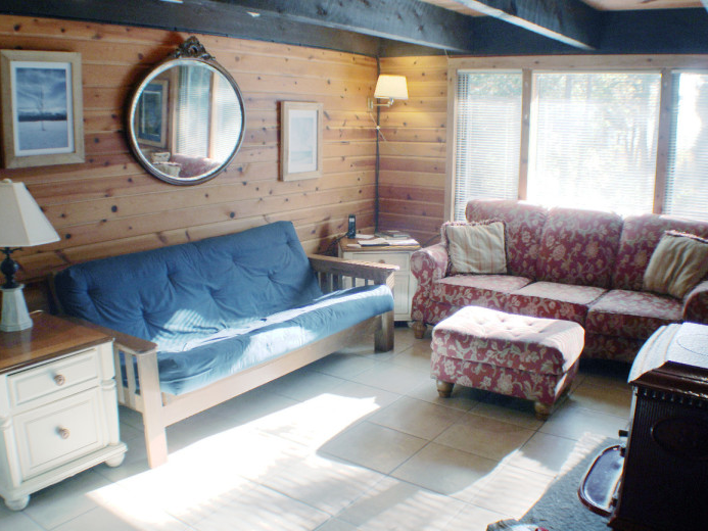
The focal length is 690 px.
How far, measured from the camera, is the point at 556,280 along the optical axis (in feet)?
15.5

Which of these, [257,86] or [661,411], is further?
[257,86]

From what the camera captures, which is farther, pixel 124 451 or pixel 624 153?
pixel 624 153

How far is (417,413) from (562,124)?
2539mm

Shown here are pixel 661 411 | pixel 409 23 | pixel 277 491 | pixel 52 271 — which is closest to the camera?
pixel 661 411

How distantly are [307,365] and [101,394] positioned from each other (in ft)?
4.98

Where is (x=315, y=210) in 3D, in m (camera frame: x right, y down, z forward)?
(-0.28, -0.40, 4.99)

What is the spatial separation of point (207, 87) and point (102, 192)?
0.89 m

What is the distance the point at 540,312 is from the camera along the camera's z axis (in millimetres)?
4240

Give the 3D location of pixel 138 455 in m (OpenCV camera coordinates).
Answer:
(-0.96, 0.85, 3.07)

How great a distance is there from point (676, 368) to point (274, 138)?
10.6 ft

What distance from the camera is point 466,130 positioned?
5.26 m

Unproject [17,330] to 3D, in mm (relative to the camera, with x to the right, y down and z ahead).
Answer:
(-1421, 274, 2899)

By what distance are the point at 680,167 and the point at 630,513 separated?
10.8 ft

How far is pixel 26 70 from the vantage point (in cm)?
307

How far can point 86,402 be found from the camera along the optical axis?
2833 mm

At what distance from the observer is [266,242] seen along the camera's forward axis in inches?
168

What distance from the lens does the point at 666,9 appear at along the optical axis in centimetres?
443

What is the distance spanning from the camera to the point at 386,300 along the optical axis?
4.29 meters

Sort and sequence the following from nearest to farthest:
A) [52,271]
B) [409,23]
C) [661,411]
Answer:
[661,411], [52,271], [409,23]

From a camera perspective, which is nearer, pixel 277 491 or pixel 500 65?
pixel 277 491

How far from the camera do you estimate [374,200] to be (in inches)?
223

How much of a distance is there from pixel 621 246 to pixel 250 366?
2614mm
